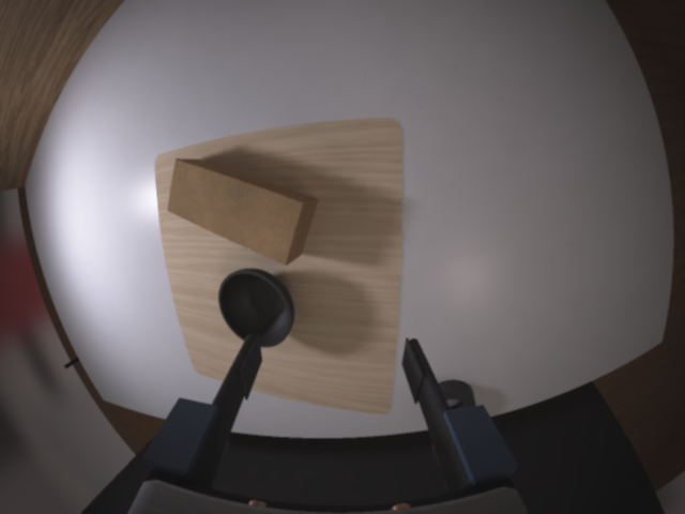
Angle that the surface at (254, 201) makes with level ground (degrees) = 0
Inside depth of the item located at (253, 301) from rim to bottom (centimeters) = 3.2
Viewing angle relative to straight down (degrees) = 21
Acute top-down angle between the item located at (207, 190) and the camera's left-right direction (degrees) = 19
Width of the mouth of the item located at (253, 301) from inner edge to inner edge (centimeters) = 8.3
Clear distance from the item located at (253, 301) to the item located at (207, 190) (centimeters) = 2.0
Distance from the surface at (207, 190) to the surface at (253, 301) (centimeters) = 13.7
